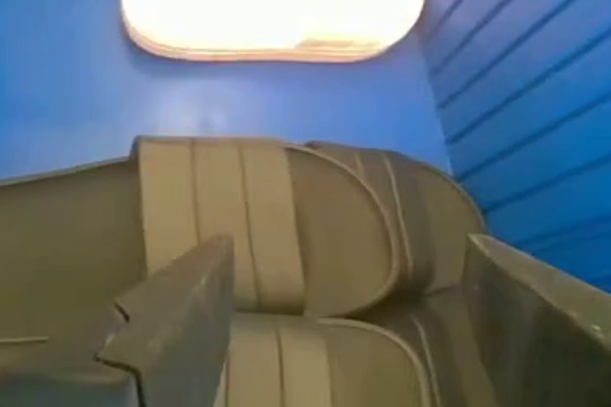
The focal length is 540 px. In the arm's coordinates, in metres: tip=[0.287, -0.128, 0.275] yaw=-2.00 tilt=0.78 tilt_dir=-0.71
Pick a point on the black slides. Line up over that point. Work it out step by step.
Black slides: at (259, 239)
Going straight down, the gripper lands at: (194, 362)
Gap right in the image ≈ 0.018 m
Gap up in the image ≈ 0.054 m
Image right, in the arm's axes = (cos(yaw), sin(yaw)) = (cos(-2.00), sin(-2.00)) = (-0.416, -0.909)
Image up, in the arm's axes = (-sin(yaw), cos(yaw)) = (0.909, -0.416)
Move = gap right × image right + gap up × image up = 0.018 × (-0.416, -0.909) + 0.054 × (0.909, -0.416) = (0.042, -0.039) m
New position = tip + move = (0.287, -0.128) + (0.042, -0.039) = (0.329, -0.167) m
Length of the move = √(0.042² + (-0.039)²) = 0.057 m
Already lined up (within 0.02 m)? 0.057 ≥ 0.02, so no
